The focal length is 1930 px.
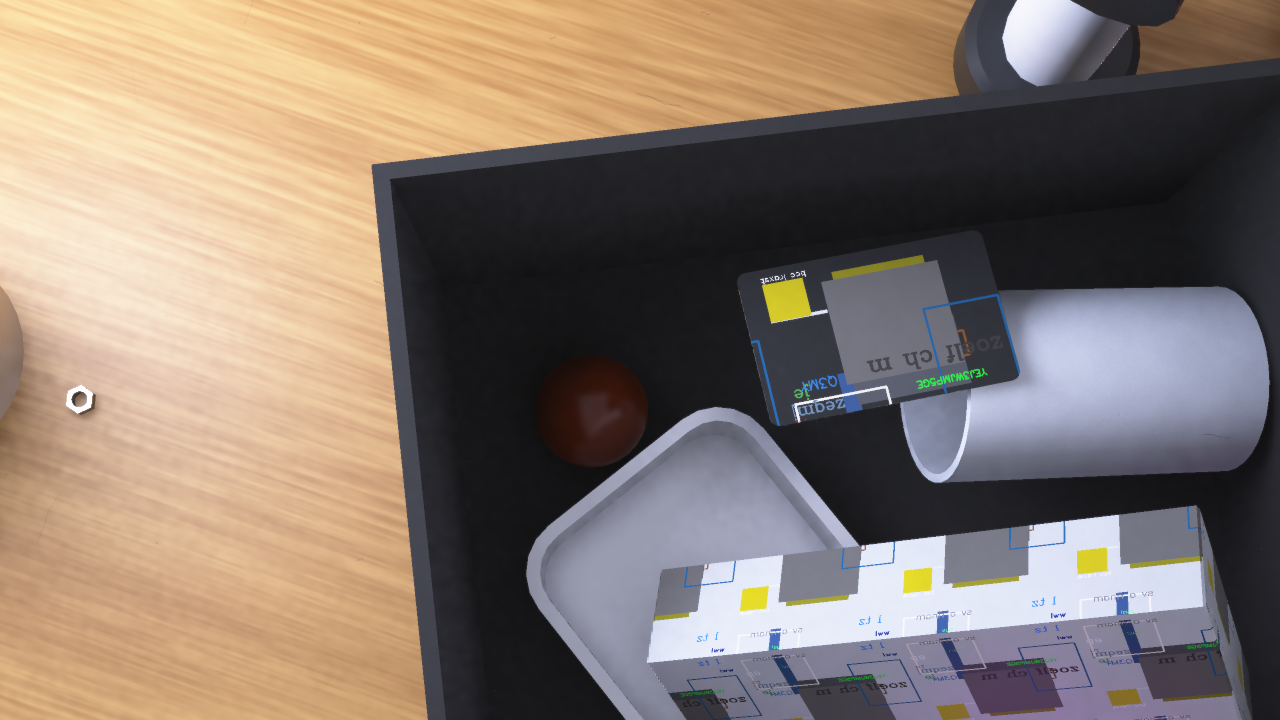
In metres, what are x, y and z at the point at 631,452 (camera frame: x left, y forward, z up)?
(0.003, 0.752, -0.036)

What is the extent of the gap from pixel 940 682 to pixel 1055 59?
0.244 metres

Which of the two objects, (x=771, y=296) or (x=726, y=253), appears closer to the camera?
(x=771, y=296)

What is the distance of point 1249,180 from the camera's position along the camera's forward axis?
0.670 m

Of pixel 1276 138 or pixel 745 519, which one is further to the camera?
pixel 745 519

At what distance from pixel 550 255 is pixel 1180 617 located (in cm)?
27.8

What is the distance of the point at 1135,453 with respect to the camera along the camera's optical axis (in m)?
0.668

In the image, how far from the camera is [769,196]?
680mm

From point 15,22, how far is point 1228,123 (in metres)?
0.475

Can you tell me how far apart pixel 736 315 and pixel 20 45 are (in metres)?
0.310

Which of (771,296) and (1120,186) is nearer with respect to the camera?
(771,296)

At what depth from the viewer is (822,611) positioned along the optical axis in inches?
23.93

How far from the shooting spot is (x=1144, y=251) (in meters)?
0.766

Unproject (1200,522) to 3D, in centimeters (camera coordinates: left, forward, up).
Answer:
(-16.8, 57.7, -4.9)

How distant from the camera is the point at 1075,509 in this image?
2.456ft

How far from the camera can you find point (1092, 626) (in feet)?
1.877

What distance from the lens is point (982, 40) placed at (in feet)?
2.449
